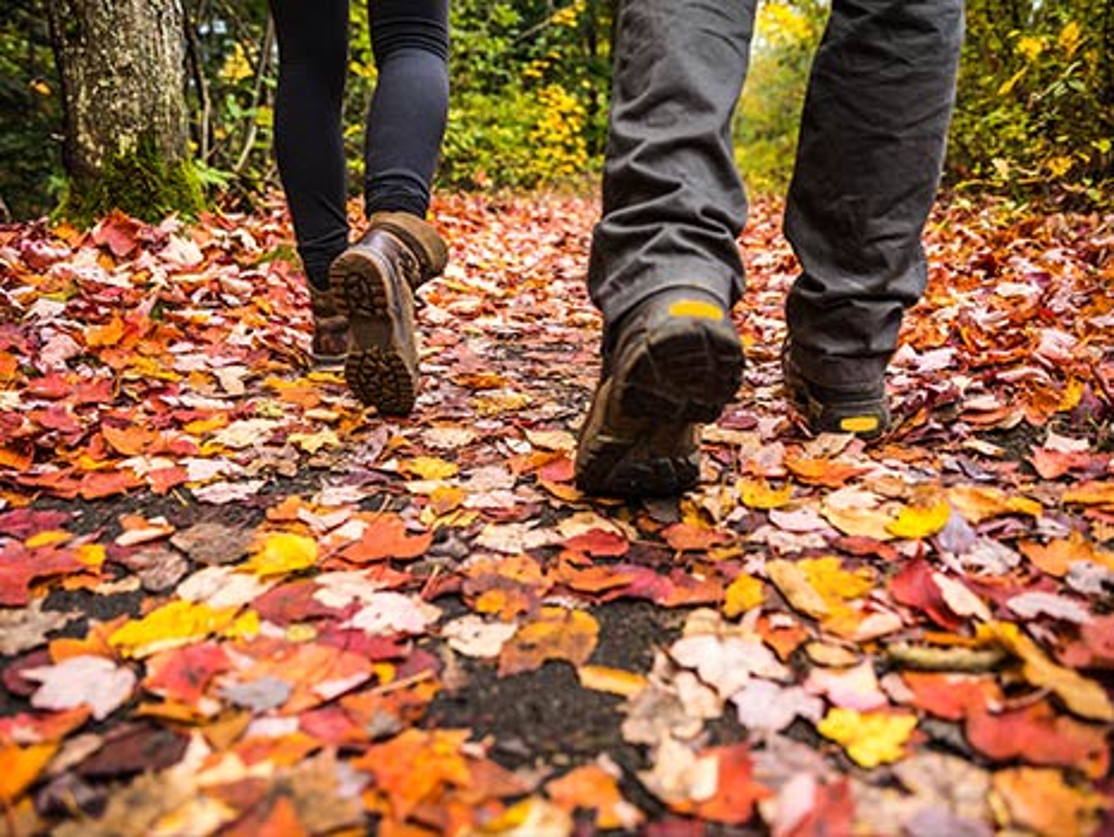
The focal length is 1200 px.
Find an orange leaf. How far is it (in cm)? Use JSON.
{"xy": [417, 766], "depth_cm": 84.5}
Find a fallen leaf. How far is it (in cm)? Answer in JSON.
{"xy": [868, 735], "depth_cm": 87.1}
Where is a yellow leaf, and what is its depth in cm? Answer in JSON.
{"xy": [180, 627], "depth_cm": 99.2}
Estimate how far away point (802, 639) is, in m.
0.978
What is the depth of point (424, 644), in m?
0.989
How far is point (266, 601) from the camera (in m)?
1.035
